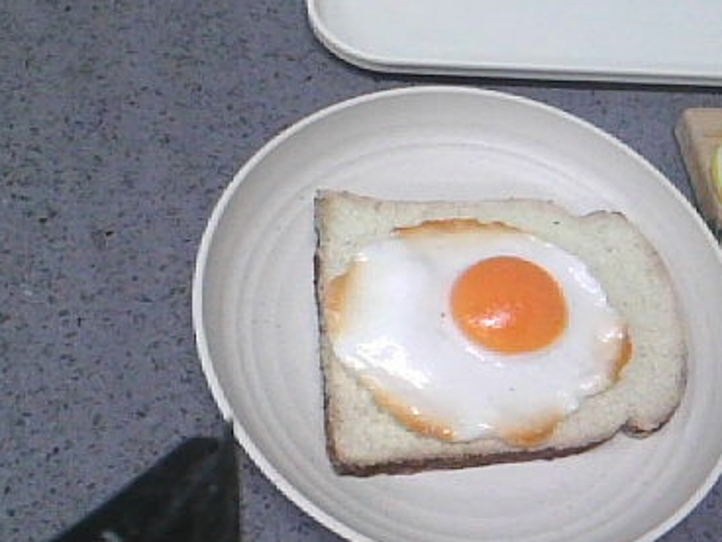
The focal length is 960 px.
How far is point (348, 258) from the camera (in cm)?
33.5
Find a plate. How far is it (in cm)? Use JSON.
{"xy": [271, 232], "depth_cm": 35.4}
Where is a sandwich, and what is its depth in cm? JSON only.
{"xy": [487, 332], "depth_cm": 32.9}
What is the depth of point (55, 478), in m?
0.30
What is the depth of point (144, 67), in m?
0.40
